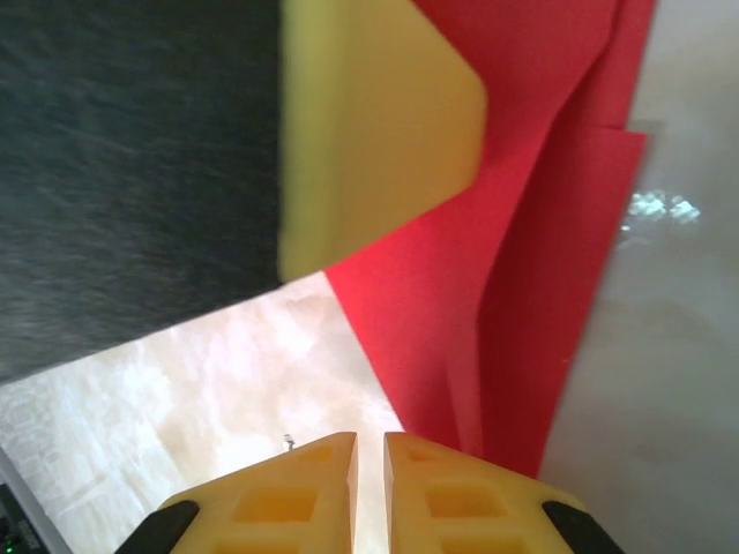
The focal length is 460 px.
Operator: State whether the red paper sheet near x=440, y=299 appears left or right of the gripper. Use a full sentence.
Robot: For alignment with the red paper sheet near x=440, y=299, the direction of travel is right.
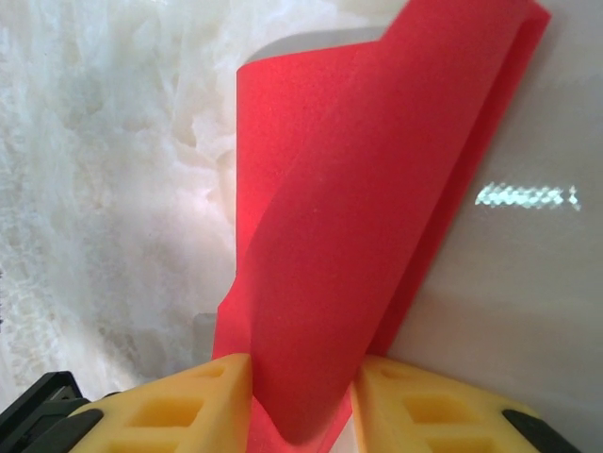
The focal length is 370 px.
Operator: State whether the red paper sheet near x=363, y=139 appears left or right of the gripper. Use a full sentence.
Robot: For alignment with the red paper sheet, the direction of travel is right.
